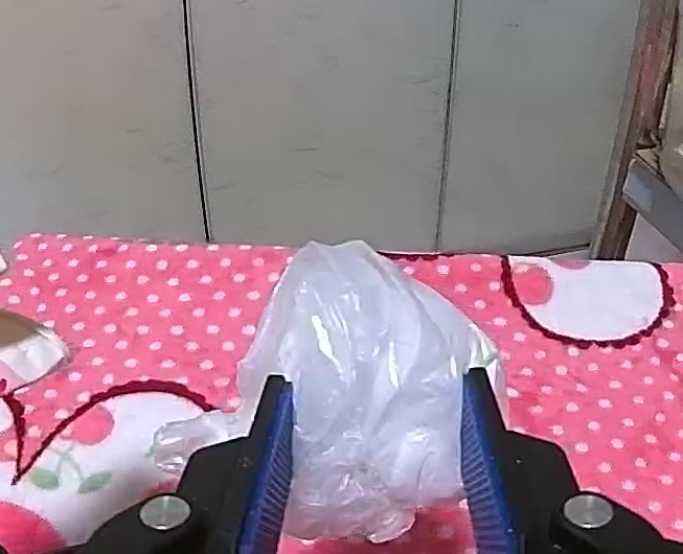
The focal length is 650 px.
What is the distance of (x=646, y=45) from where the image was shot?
472mm

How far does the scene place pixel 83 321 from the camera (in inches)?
14.92

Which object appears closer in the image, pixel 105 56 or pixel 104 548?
pixel 104 548

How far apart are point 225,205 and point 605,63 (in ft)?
2.245

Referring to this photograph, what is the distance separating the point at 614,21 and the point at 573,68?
0.112 metres

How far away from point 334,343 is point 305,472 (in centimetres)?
2.5

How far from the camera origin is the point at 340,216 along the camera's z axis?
1.058 m

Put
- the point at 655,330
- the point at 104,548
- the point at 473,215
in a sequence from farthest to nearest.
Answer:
1. the point at 473,215
2. the point at 655,330
3. the point at 104,548

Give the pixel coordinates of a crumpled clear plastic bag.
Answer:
(368, 373)

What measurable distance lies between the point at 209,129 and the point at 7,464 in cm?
69.6

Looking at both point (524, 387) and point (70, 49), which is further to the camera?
point (70, 49)

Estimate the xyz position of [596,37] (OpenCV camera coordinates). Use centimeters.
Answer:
(42.7, -39.8, 96.5)

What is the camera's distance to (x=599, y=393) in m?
0.337

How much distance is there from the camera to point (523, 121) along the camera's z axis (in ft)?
3.385

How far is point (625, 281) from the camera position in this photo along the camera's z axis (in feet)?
1.303

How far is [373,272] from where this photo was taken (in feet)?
0.407

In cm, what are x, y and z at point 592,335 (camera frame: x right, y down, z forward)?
(15.2, 3.7, 37.1)

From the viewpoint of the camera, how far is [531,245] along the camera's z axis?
3.952ft
